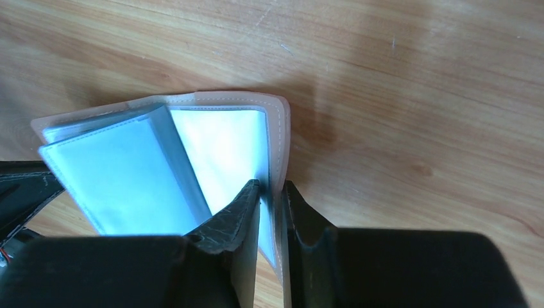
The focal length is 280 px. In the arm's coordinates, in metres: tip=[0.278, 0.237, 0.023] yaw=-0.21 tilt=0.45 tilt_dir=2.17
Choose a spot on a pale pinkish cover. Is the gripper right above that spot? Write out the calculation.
Pale pinkish cover: pixel (280, 131)
Where the gripper would land: (264, 174)
Offset right in the image ≈ 0.010 m
Offset up in the image ≈ 0.032 m
Image right, in the arm's axes = (cos(yaw), sin(yaw)) = (cos(-0.21), sin(-0.21)) = (0.978, -0.208)
Image up, in the arm's axes = (-sin(yaw), cos(yaw)) = (0.208, 0.978)
Move = offset right × image right + offset up × image up = 0.010 × (0.978, -0.208) + 0.032 × (0.208, 0.978) = (0.016, 0.029) m
Goal = tip + move = (0.278, 0.237) + (0.016, 0.029) = (0.294, 0.266) m
Length of the move = √(0.016² + 0.029²) = 0.033 m
Lined up (within 0.02 m)? 0.033 ≥ 0.02, so no
